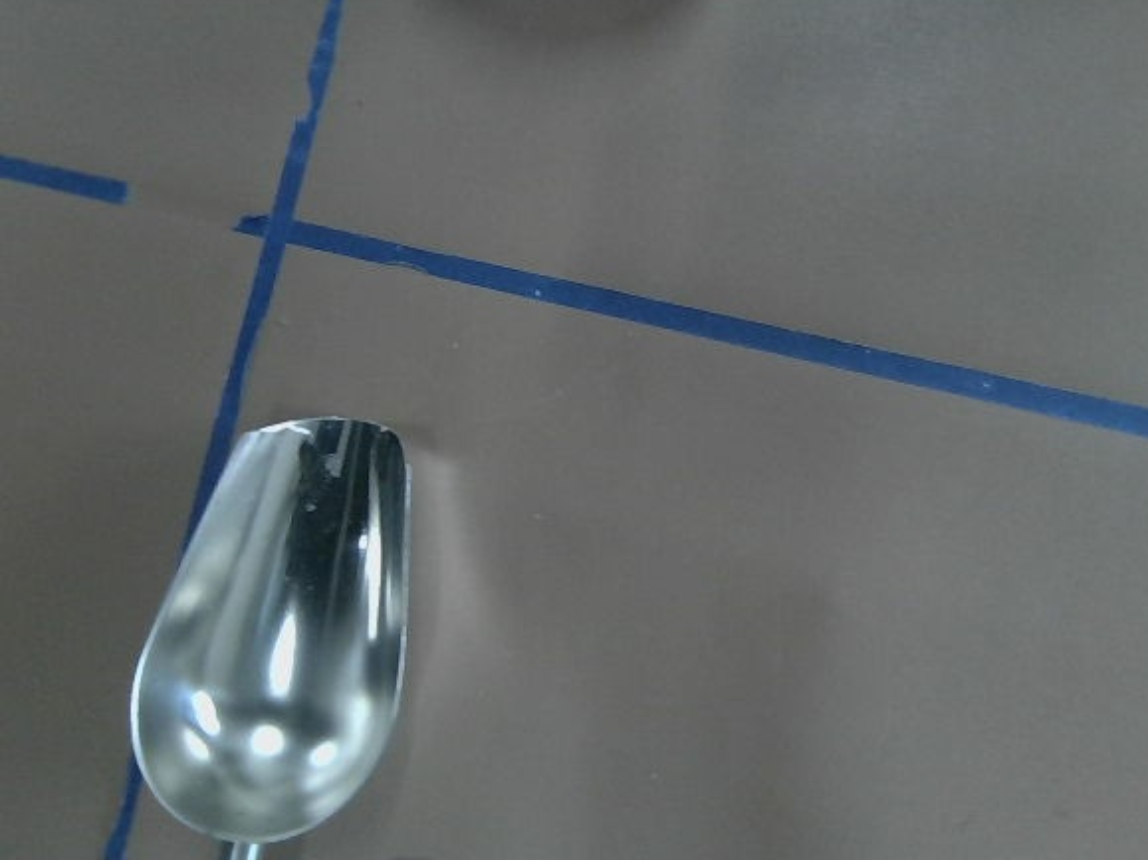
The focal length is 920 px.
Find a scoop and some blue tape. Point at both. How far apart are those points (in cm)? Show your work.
Scoop: at (266, 686), depth ≈ 33.1 cm
Blue tape: at (36, 175), depth ≈ 39.8 cm
Gap in the image plane ≈ 23.7 cm
Depth gap = 39.8 - 33.1 = 6.7 cm
Total distance = √(gap in the image plane² + depth gap²) = √(23.7² + 6.7²) = 24.6 cm
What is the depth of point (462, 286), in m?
0.365
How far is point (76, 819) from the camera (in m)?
0.372
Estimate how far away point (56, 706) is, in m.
0.378
